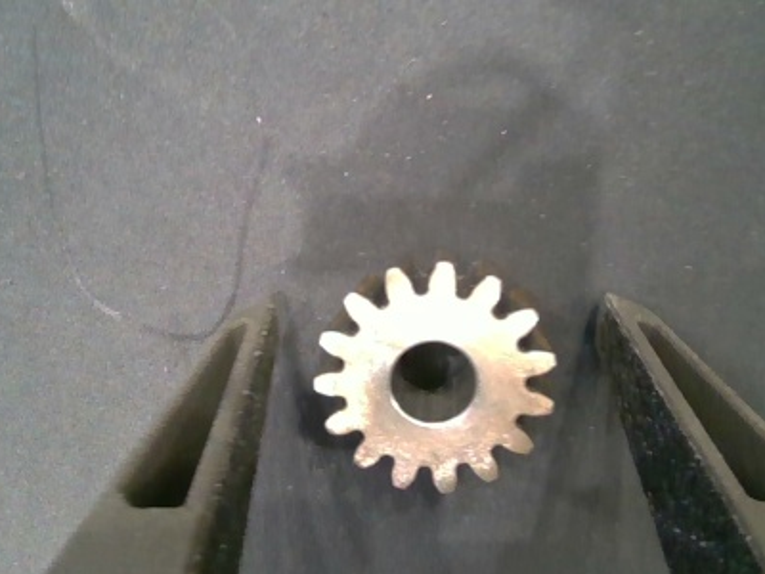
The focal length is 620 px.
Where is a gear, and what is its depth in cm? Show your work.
Pixel: (433, 379)
Opposite edges: (424, 465), (448, 263)
Span in the image = √((448 - 424)² + (465 - 263)²) = 203 px
True span ≈ 3.7 cm
Depth = focal length · true span / span in the image = 620 · 3.7 / 203 = 11.3 cm
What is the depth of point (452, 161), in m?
0.12
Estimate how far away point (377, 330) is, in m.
0.11
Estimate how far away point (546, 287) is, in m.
0.12
